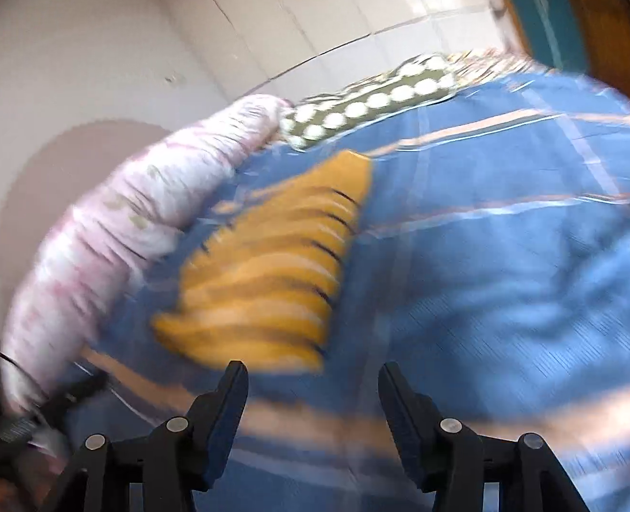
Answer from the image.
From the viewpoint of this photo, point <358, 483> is 12 cm away.
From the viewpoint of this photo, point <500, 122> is 34 cm away.
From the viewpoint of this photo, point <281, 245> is 26 cm away.
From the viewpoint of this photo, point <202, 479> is 6 cm away.
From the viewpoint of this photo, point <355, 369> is 18 cm away.
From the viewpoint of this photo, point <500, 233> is 20 cm away.
